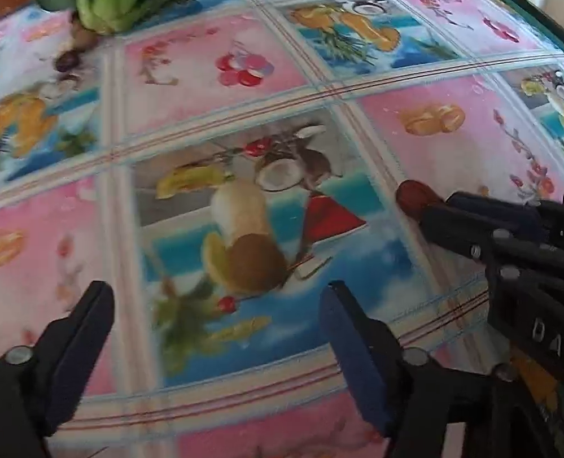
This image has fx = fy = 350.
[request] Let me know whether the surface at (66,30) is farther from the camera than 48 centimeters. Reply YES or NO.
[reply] NO
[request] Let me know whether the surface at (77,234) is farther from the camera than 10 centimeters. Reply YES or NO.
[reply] YES
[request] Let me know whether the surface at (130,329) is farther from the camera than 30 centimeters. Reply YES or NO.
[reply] NO
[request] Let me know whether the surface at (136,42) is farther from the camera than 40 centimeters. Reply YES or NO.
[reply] NO
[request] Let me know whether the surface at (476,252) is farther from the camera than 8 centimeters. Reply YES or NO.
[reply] YES
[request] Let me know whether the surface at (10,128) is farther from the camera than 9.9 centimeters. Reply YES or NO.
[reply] YES
